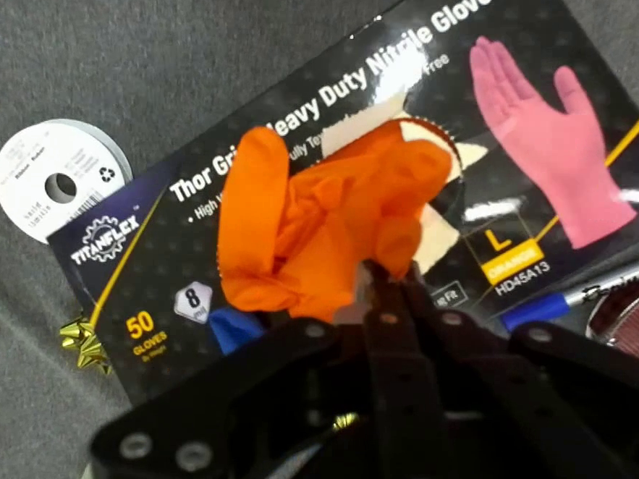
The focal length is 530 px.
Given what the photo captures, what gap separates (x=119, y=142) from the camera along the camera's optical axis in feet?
1.119

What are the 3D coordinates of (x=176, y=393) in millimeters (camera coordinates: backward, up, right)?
(-96, -28, -26)

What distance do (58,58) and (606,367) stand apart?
0.335 m

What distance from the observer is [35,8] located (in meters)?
0.312

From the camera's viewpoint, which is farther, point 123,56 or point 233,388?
point 123,56

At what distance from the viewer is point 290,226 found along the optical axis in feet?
0.623

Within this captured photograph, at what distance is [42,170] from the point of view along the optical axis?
1.089 ft

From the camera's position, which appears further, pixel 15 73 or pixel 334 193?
pixel 15 73

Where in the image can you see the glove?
(326, 229)

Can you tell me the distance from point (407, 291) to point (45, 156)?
277mm

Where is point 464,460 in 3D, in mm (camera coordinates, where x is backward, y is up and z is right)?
(-86, -35, 23)

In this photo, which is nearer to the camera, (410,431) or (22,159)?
(410,431)

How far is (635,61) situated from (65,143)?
35.9 cm

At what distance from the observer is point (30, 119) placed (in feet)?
1.098

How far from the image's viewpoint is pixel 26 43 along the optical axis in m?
0.318

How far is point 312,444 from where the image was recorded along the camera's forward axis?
0.387ft

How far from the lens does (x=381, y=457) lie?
75 millimetres

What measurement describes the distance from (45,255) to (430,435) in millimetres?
355
